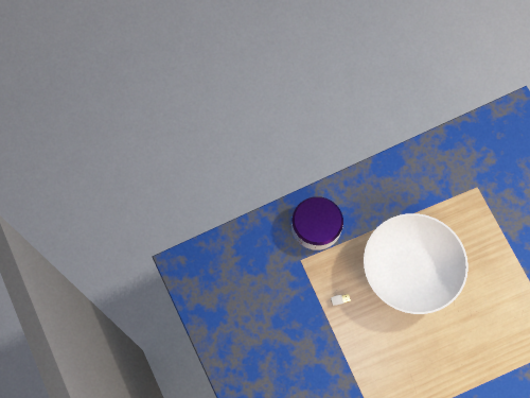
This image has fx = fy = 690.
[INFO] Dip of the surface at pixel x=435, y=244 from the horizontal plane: 42°
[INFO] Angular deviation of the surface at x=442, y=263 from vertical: 53°
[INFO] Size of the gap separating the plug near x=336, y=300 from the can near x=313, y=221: 0.082 meters
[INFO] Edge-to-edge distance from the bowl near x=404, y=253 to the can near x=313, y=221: 0.049 meters
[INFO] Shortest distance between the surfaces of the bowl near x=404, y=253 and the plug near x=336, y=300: 0.044 meters
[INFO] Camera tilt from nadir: 21°
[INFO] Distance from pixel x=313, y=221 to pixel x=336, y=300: 0.135 meters
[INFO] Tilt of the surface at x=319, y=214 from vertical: 90°
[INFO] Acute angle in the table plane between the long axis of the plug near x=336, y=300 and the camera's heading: 74°
